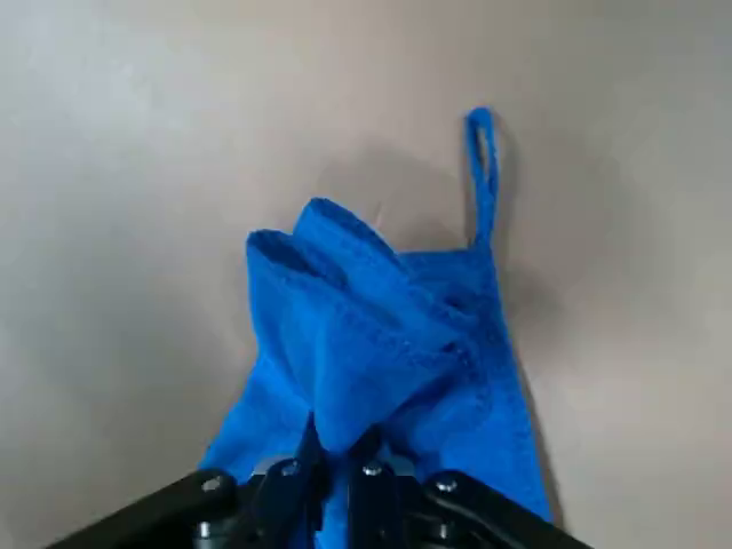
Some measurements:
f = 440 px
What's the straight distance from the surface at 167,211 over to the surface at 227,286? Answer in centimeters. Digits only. 4
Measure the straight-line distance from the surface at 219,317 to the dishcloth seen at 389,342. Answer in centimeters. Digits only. 10
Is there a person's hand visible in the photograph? No, there is no person's hand visible in the photograph.
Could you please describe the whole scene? A piece of blue fabric with stitched edges lies bunched and folded over a smooth, pale greyish-beige surface, with a narrow loop extending from one corner. The black jaws of a gripper, fitted with metallic screws, pinch the fabric near the bottom of the view. Soft shadows fall around the fabric, and the rest of the surface appears empty.
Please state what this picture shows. The picture shows a black gripper at the lower edge holding a crumpled blue cloth with a hanging loop, against a plain greyish-beige surface.
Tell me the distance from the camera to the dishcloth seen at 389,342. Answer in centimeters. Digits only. 12
